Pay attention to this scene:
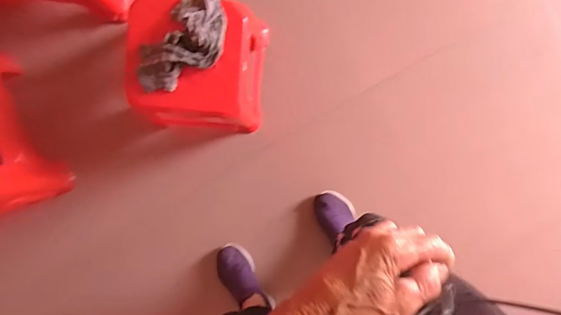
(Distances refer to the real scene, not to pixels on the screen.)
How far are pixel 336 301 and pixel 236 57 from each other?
2.363ft

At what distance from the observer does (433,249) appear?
1.003ft

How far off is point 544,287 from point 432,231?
1.528 feet

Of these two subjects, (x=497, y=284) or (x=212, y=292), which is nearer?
(x=212, y=292)

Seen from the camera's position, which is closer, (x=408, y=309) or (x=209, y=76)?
(x=408, y=309)

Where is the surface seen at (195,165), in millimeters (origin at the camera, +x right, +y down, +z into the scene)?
(-252, 24, 1246)

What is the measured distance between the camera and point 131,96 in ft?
2.957

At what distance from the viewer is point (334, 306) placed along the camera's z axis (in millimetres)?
273

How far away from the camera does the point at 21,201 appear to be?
107.8 cm

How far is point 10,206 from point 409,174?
4.153ft

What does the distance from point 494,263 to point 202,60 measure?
134.5 cm

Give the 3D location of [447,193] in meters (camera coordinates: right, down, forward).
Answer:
(0.662, 0.143, 1.583)

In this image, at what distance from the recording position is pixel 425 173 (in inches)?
61.63

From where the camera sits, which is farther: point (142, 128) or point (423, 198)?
point (423, 198)

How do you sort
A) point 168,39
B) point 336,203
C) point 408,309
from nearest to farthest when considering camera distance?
point 408,309, point 168,39, point 336,203

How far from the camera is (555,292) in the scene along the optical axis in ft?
4.896

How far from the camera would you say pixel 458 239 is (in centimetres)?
157.2

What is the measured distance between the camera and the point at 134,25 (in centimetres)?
90.7

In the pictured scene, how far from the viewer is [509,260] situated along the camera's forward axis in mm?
1526

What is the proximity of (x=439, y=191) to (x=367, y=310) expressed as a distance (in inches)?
56.35

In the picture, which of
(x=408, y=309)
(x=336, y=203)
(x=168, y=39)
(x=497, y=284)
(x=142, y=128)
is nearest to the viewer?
(x=408, y=309)

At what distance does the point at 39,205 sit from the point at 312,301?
1.071m

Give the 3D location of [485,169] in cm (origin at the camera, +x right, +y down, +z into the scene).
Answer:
(82.0, 4.8, 157.9)
